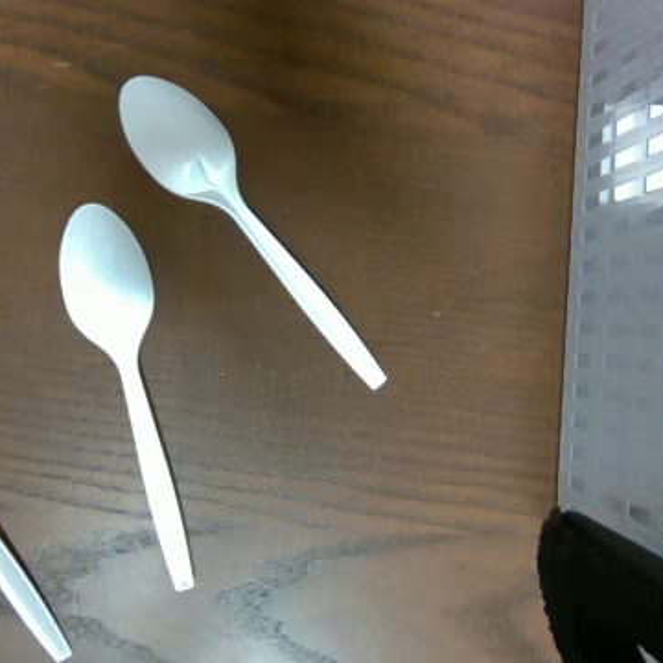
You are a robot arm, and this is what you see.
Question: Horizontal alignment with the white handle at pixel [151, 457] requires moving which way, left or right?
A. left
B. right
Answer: A.

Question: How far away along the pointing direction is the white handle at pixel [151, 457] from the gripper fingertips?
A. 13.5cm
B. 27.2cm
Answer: A.

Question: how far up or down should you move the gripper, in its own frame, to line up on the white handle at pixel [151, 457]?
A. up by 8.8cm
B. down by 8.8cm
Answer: B.

